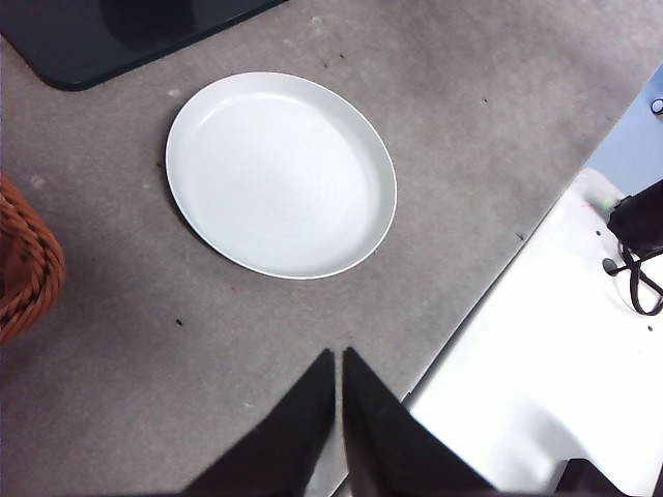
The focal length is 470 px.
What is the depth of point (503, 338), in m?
0.41
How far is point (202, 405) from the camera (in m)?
0.31
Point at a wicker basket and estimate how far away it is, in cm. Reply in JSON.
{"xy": [31, 253], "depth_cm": 24.5}
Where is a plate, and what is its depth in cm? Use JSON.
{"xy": [282, 178], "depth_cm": 38.7}
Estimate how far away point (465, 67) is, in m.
0.53
